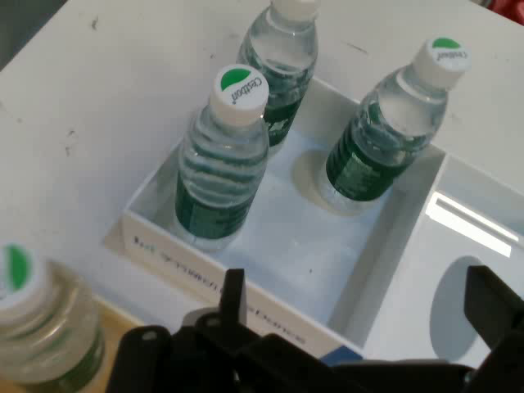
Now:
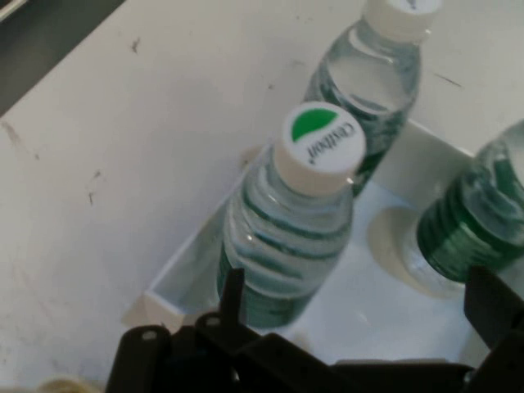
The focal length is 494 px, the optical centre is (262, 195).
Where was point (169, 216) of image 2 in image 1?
[133, 163]
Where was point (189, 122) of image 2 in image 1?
[144, 87]
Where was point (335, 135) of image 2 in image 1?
[249, 85]
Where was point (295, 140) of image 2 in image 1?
[223, 89]
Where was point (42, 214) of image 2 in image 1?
[27, 164]
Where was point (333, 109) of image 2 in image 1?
[249, 68]
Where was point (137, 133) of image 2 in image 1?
[100, 96]
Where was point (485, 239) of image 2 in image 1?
[368, 163]
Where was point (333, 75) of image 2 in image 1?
[254, 46]
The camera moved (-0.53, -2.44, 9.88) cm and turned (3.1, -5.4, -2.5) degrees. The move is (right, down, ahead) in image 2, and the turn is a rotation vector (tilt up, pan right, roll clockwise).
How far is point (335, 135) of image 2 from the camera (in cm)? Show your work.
Match in image 1: (249, 85)
Lens distortion: small
Without the rotation = (249, 85) rotated by (-3.1, 5.4, 2.5) degrees = (300, 113)
Disparity in x = 300 − 335 = -35 px
Pixels from centre = 300 − 262 = 38 px
Depth = (focal length × move right − pixels from centre × move ahead) ÷ disparity = (494 × (-0.53) − 38 × 9.88) ÷ (-35) = (-261.82 − 375.44) ÷ (-35) = -637.26 ÷ (-35) = 18.2 cm
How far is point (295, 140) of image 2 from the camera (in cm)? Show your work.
Match in image 1: (223, 89)
Lens distortion: small
Without the rotation = (223, 89) rotated by (-3.1, 5.4, 2.5) degrees = (274, 116)
Disparity in y = 116 − 140 = -24 px
Pixels from centre = 116 − 195 = -79 px
Depth = (focal length × move down − pixels from centre × move ahead) ÷ disparity = (494 × (-2.44) − (-79) × 9.88) ÷ (-24) = (-1205.36 − (-780.52)) ÷ (-24) = -424.84 ÷ (-24) = 17.7 cm
